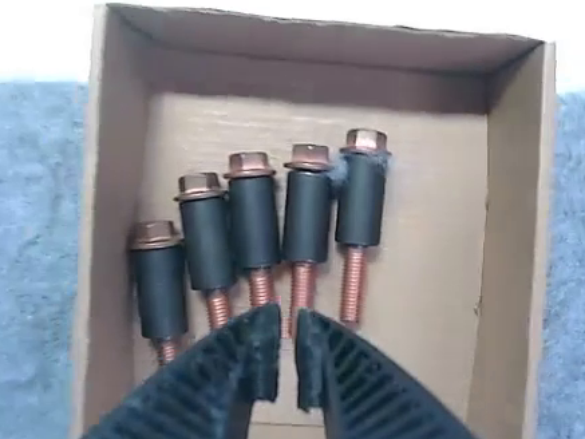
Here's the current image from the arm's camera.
depth of the cardboard box at pixel (513, 237) About 214 mm.
how about the spot at pixel (482, 31), is it farther than 290 mm from the camera No.
Is the spot at pixel (371, 11) out past 200 mm from the camera? Yes.
Quick check: how far is the cardboard box at pixel (513, 237) from the spot at pixel (213, 89)? About 129 mm.
